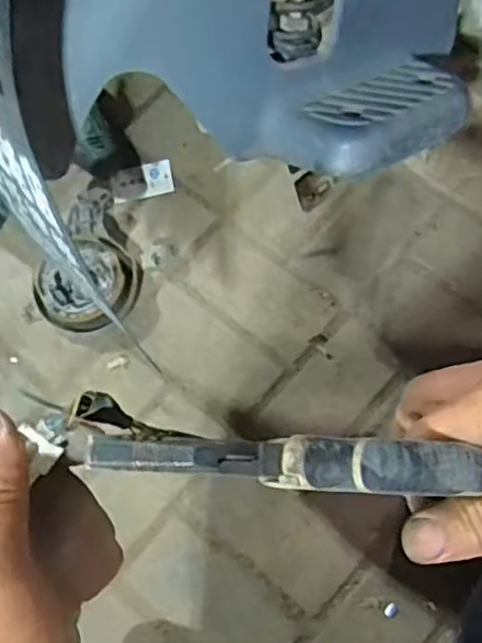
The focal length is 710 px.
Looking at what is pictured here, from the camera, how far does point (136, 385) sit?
83.1 cm

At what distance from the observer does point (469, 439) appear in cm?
24.7

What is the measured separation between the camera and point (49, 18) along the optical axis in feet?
1.570

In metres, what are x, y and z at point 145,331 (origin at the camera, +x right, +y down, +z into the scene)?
(-0.113, 0.015, 0.856)

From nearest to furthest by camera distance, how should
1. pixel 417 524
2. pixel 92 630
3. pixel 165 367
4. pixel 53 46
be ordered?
pixel 417 524 → pixel 53 46 → pixel 92 630 → pixel 165 367

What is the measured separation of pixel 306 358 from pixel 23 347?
33.5 centimetres

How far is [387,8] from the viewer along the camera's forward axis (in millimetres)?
592

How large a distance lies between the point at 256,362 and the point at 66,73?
0.411 m

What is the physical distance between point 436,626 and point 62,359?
51.2cm

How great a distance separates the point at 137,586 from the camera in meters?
0.726

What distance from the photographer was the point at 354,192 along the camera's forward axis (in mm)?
886

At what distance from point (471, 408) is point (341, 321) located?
0.592m

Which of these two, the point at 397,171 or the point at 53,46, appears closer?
the point at 53,46

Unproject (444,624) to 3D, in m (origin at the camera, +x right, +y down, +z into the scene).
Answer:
(0.209, 0.313, 0.689)

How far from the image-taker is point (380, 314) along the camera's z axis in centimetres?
83.6

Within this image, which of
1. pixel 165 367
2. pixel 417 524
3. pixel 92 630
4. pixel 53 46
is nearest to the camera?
pixel 417 524

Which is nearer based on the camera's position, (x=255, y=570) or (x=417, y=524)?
(x=417, y=524)

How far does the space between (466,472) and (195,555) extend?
54.7 cm

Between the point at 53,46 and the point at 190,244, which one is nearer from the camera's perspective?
the point at 53,46

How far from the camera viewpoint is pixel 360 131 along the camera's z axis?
20.10 inches

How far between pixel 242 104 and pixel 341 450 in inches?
13.72

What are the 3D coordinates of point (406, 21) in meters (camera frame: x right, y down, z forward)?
(0.141, -0.250, 0.613)

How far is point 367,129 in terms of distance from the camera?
1.681ft
